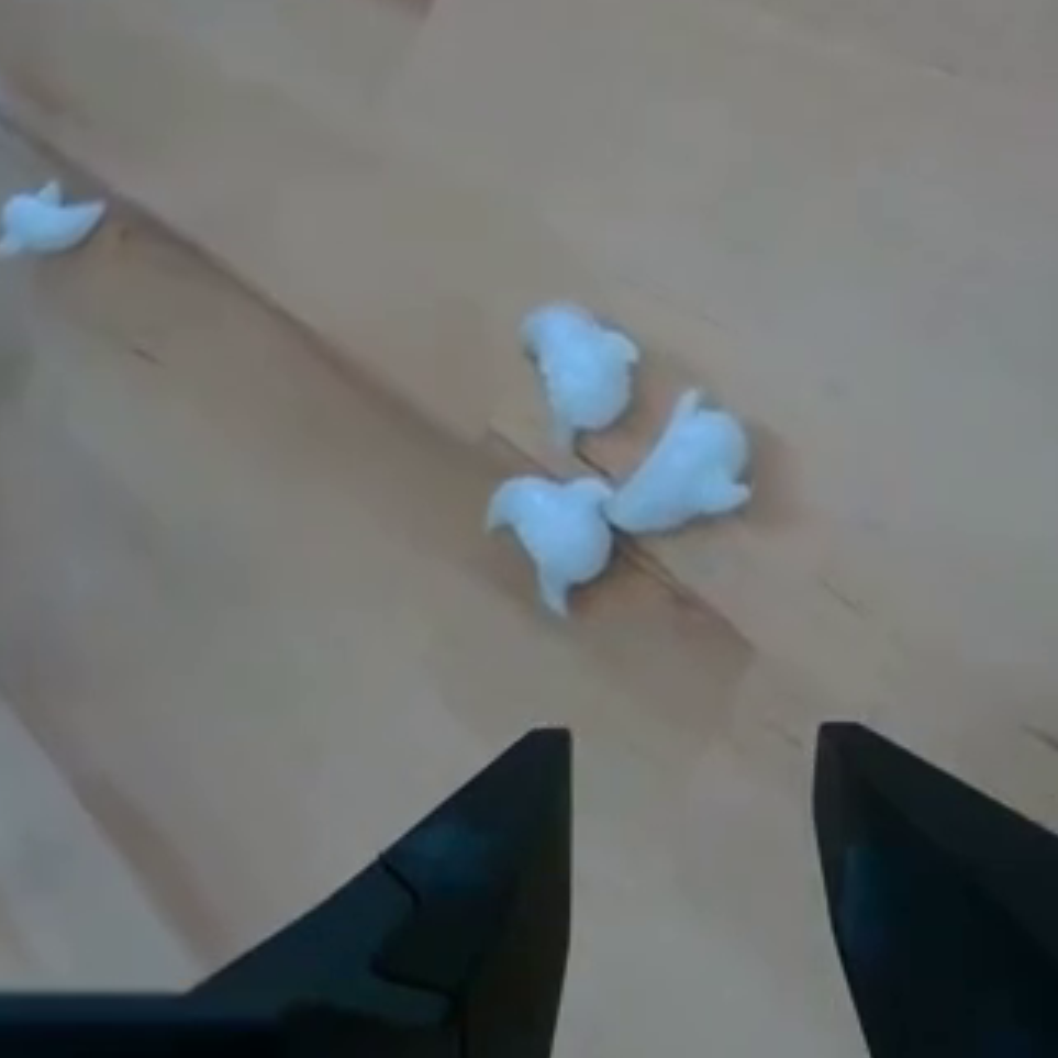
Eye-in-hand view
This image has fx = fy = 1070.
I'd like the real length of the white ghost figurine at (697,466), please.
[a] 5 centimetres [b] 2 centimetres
b
